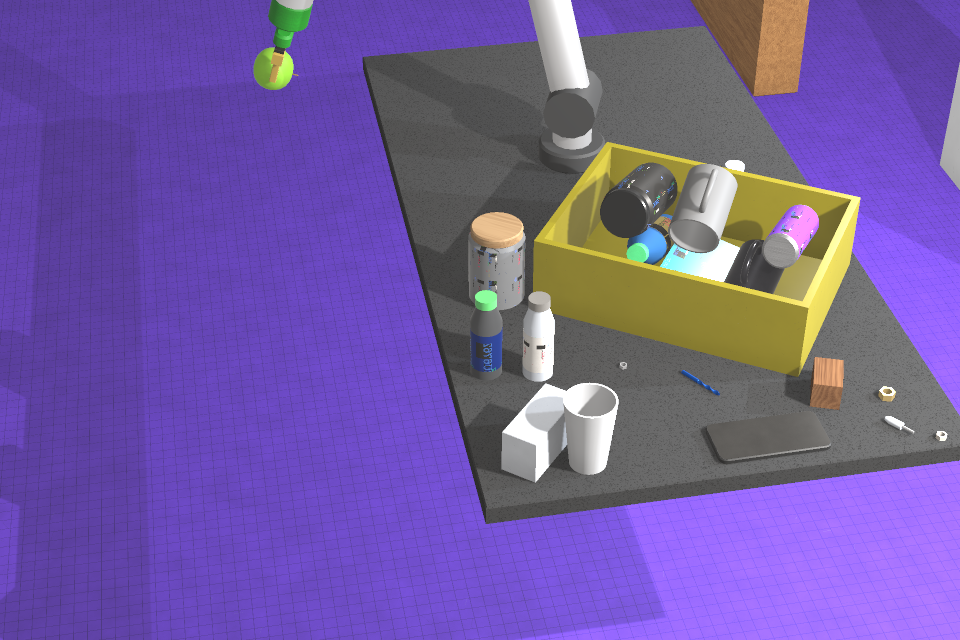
how far away is the bottle near 538,338 from the camera in this shot
Answer in meters. Just the number.
2.2

The mug near 702,208 — depth (meters)? Just the number.
2.3

Based on this photo, what's the distance between the bottle near 538,338 and the mug near 702,208 (meters)? Just the number.
0.3

Can you tell how far the can near 790,236 is from the camera (meters)? Just the number.
2.3

How much distance separates the camera from the surface at 206,390 (meters)? Just the number.
3.3

I'm checking: the surface at 755,427 further than 1 m from the camera? Reply YES or NO.
YES.

Calculate the distance from the can near 790,236 to the surface at 206,390. Answer in meters. Just the number.
1.5

How far is it from the surface at 549,329 over to the surface at 748,219 (meters)? Just the number.
0.5

